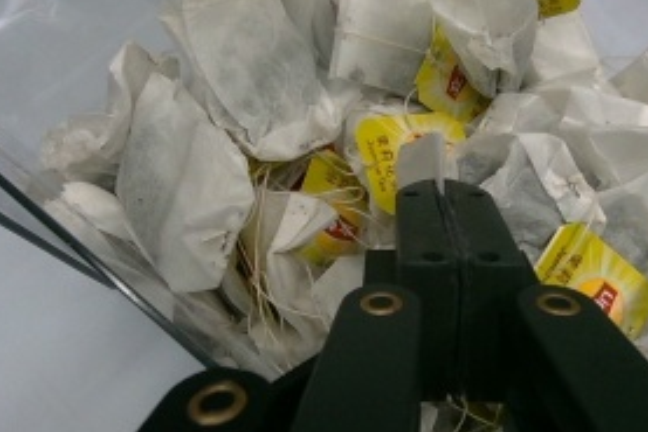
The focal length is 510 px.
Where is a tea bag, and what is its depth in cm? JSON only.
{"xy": [183, 183], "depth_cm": 12.2}
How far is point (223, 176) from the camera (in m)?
0.115
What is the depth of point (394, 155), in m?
0.133
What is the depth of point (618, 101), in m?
0.126
